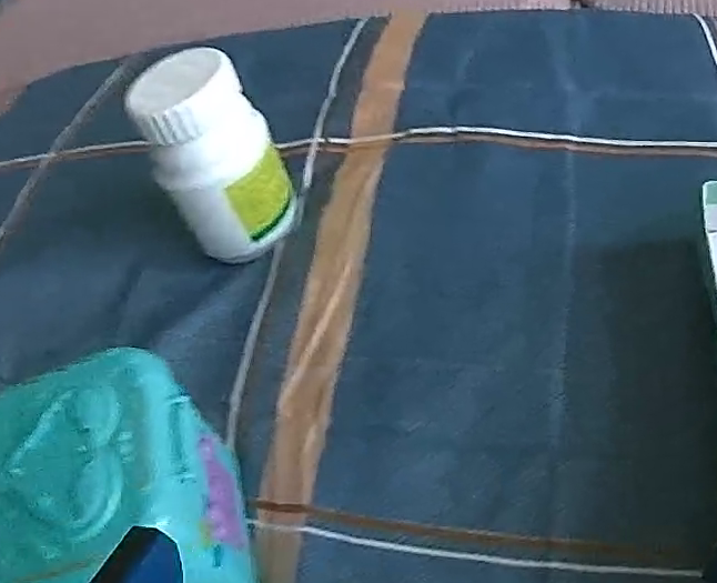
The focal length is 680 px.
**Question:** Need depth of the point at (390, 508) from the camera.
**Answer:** 238 mm.

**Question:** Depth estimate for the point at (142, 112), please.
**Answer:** 276 mm.

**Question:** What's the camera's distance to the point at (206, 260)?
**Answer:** 343 mm.

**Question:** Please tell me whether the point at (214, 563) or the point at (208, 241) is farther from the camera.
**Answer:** The point at (208, 241).

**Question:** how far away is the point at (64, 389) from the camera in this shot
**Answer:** 204 mm.

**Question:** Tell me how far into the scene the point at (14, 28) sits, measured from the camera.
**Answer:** 706 mm.

